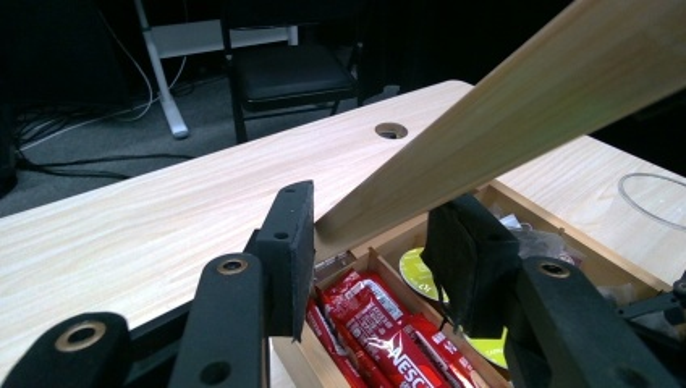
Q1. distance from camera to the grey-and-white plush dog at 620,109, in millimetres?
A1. I don't see any grey-and-white plush dog in this image.

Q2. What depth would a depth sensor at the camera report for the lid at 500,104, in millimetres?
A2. Maybe 49 millimetres.

